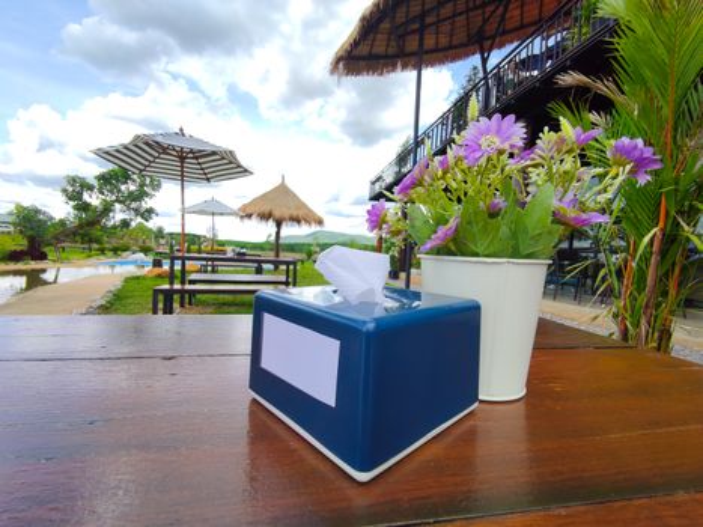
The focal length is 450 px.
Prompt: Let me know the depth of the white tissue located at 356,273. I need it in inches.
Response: 15.0 in

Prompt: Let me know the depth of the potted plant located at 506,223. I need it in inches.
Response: 16.5 in

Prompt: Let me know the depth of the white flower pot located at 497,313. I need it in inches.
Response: 16.3 in

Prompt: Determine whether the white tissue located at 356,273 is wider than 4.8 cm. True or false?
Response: True

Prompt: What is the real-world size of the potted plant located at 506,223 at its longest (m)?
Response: 0.266 m

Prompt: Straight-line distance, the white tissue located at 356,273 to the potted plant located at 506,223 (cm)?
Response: 15.4 cm

